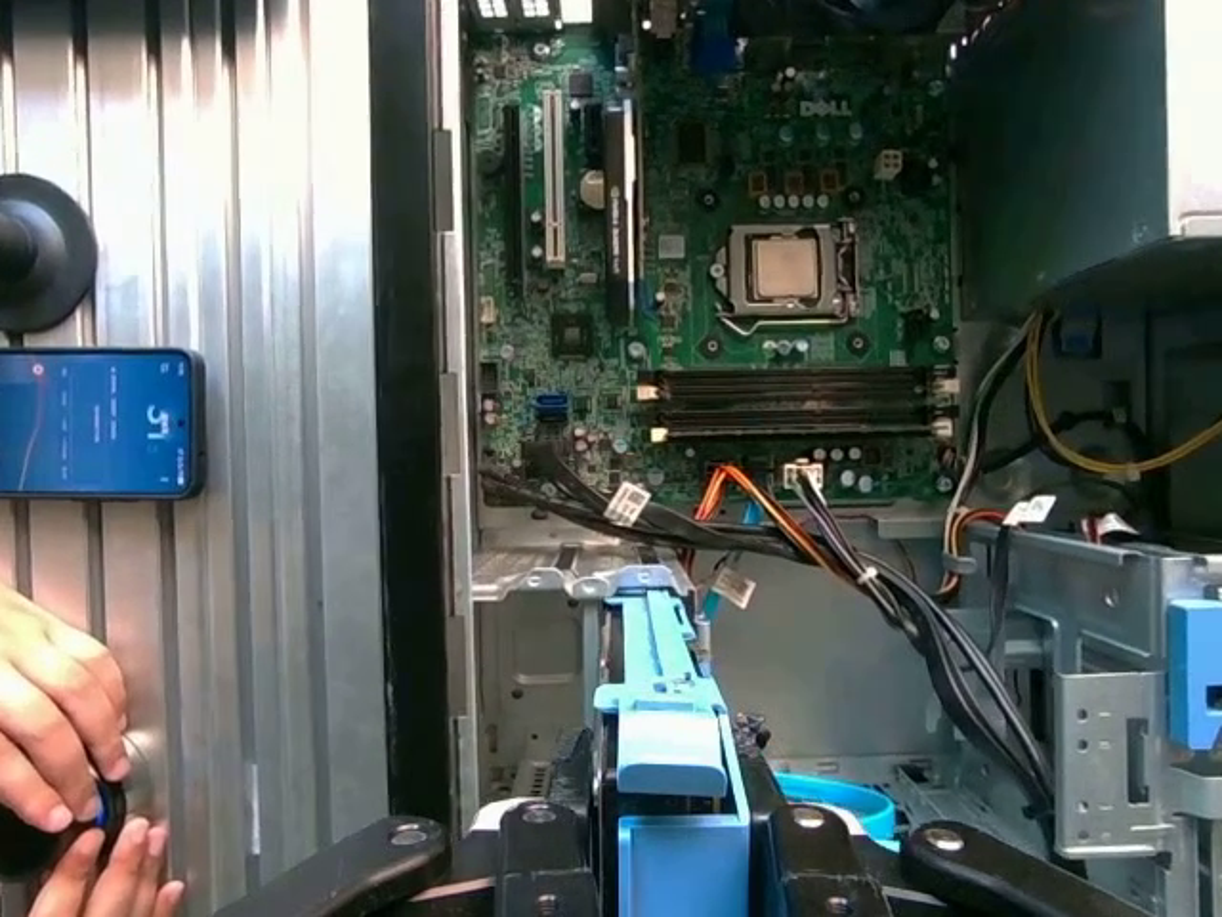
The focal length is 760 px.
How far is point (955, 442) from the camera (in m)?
0.389
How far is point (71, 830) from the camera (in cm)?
36.5
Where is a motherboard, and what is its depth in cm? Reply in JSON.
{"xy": [715, 247], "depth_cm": 38.6}
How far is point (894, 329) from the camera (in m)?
0.387
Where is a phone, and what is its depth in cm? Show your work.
Location: (100, 425)
Edges: (103, 348), (103, 497)
Span in pixels = 497 − 348 = 149 px
Physical span ≈ 7.8 cm
Depth = focal length × physical span / span in pixels = 760 × 7.8 / 149 = 39.8 cm
